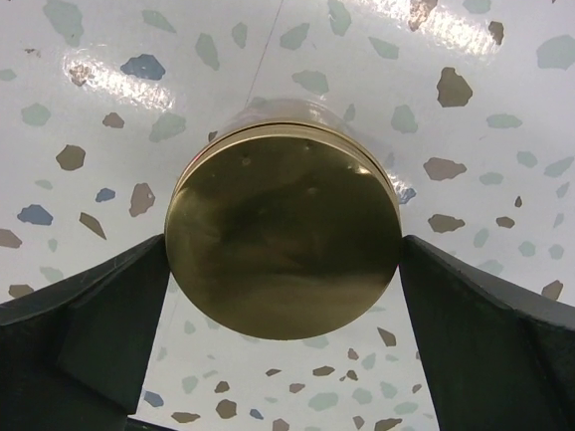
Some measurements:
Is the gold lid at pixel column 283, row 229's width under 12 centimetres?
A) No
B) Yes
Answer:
B)
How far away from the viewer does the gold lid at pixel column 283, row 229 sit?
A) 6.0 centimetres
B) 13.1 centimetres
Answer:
B)
